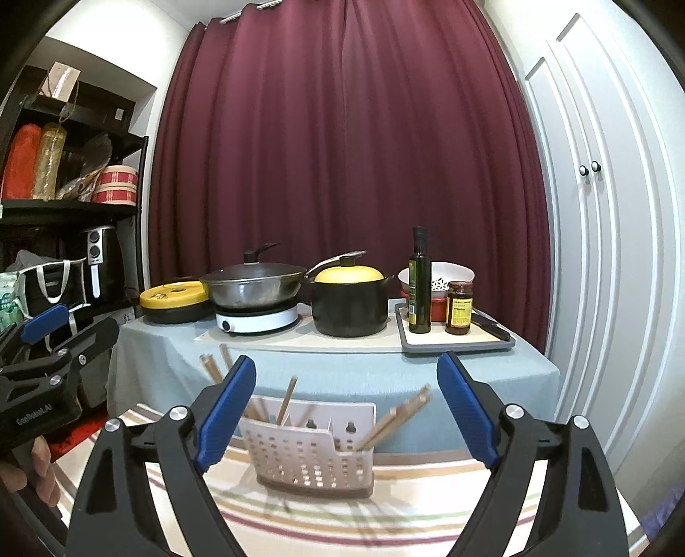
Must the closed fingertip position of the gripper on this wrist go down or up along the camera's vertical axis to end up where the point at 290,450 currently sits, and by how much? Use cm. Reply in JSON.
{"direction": "down", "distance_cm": 17.9}

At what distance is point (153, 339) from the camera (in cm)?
61.4

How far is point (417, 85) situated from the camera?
85.2cm

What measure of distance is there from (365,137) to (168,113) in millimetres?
1066

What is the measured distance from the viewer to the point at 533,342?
802mm

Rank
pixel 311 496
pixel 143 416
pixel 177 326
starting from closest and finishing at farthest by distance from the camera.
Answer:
pixel 311 496, pixel 143 416, pixel 177 326

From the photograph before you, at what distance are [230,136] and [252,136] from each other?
4.13 inches

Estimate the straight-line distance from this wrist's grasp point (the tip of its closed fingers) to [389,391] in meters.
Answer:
0.42

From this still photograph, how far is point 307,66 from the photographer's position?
2.937 feet

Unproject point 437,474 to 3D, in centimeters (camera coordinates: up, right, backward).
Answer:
(-30.6, 15.0, -33.5)

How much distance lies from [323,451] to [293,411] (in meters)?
0.09

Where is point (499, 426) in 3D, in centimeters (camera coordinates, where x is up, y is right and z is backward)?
(-4.8, 5.3, -7.1)

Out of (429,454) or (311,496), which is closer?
(311,496)

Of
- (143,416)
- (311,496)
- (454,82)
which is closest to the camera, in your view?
(311,496)

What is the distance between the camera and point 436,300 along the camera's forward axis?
2.237 feet

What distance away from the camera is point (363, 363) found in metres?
0.58

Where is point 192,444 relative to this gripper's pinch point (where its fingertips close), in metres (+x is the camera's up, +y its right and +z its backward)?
(-0.015, -0.052, 0.064)

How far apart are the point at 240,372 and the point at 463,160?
106.6 cm

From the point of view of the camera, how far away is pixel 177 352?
0.60 metres

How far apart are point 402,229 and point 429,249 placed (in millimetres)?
133

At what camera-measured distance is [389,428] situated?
25.3 centimetres

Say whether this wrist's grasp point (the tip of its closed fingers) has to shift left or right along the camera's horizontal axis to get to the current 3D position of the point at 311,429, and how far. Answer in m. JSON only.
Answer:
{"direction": "left", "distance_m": 0.043}

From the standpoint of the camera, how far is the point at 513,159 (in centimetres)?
71.5

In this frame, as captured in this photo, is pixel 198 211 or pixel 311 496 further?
pixel 198 211

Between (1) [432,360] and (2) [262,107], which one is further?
(2) [262,107]

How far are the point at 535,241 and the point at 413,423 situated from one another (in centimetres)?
74.2

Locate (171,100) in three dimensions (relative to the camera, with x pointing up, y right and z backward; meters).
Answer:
(1.016, -0.943, -0.895)
